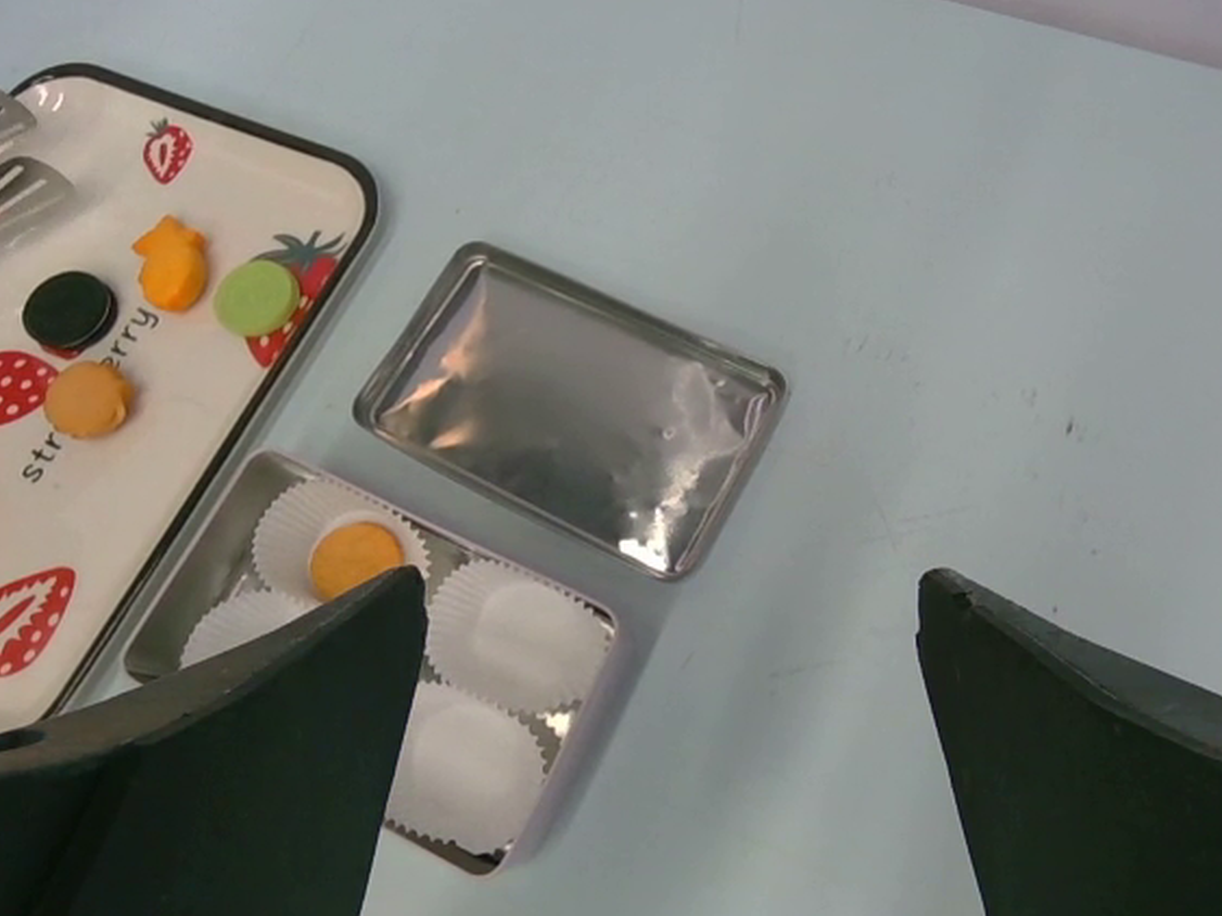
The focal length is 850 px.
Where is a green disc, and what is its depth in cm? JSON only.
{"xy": [257, 298], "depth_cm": 45.1}
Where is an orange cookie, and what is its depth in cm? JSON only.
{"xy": [352, 554], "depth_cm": 39.8}
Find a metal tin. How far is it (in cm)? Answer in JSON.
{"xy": [526, 385], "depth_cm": 43.1}
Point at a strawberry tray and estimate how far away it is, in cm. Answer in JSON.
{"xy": [83, 515], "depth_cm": 42.6}
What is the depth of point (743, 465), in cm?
40.6
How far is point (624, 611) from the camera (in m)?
0.390
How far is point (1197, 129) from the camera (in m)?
0.447
